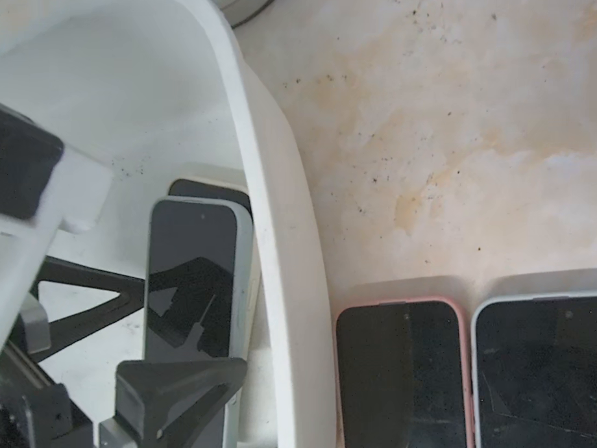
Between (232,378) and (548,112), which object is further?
(232,378)

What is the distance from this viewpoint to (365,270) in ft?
0.782

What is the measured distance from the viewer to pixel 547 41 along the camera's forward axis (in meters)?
0.195

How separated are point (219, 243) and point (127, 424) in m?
0.103

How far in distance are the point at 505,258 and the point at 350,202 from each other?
0.089 meters

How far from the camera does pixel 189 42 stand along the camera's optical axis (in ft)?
0.817

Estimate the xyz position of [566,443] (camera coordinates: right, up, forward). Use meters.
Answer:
(0.119, -0.091, 0.164)

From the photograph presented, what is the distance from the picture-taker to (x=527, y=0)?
0.662 feet

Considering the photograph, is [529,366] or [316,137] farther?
[316,137]

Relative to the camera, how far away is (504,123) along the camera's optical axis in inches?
7.97

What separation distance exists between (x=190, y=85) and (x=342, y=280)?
13.7 cm

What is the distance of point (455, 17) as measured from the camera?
0.726ft

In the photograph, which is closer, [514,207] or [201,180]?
[514,207]

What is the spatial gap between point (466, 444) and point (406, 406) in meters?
0.035

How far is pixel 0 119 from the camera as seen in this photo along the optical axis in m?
0.169

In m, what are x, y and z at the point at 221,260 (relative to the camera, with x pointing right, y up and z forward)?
(-0.041, -0.021, 0.263)

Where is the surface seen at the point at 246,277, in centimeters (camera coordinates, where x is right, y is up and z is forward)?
(-2.7, -3.0, 25.6)

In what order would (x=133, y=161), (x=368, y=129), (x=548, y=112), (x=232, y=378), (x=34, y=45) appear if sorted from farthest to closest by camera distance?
(x=133, y=161)
(x=34, y=45)
(x=368, y=129)
(x=232, y=378)
(x=548, y=112)

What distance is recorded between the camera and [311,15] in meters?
0.270

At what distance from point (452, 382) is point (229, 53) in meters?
0.164

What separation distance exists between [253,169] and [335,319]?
0.338 ft

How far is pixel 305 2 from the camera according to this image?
273 mm

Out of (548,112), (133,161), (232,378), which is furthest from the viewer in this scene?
(133,161)
